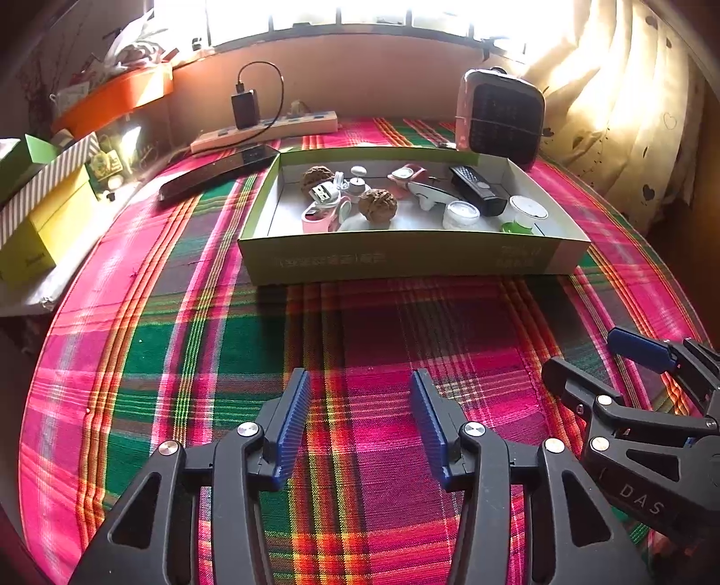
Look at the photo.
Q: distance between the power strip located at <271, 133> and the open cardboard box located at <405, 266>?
approximately 36.7 cm
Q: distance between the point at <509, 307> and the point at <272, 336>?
approximately 14.1 cm
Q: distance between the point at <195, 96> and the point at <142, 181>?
approximately 23.6 cm
